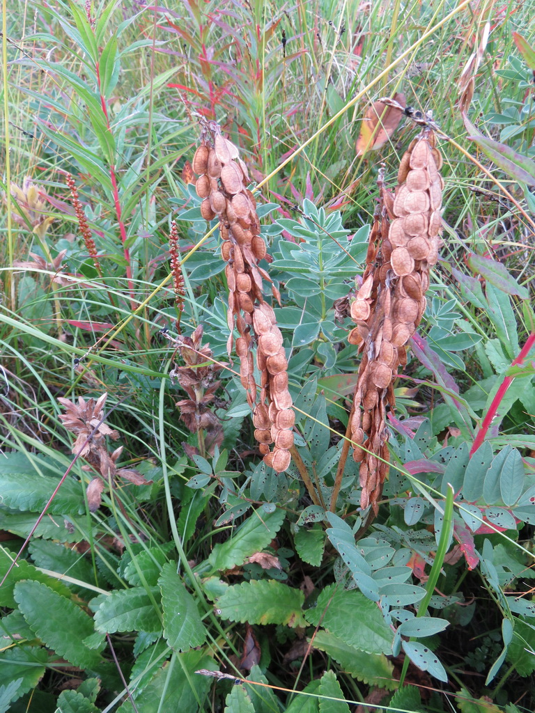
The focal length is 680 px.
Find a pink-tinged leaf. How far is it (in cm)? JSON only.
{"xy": [497, 275], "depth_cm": 20.6}
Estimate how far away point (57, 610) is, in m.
0.278
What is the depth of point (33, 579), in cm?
28.7
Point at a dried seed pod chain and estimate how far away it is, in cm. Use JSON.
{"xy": [391, 301], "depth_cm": 19.5}
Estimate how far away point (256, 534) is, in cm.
28.0
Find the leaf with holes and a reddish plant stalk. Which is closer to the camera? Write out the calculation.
Leaf with holes: at (476, 473), depth ≈ 24.0 cm
Reddish plant stalk: at (117, 197), depth ≈ 32.0 cm
Comparison: 24.0 < 32.0
Closer to the camera: leaf with holes
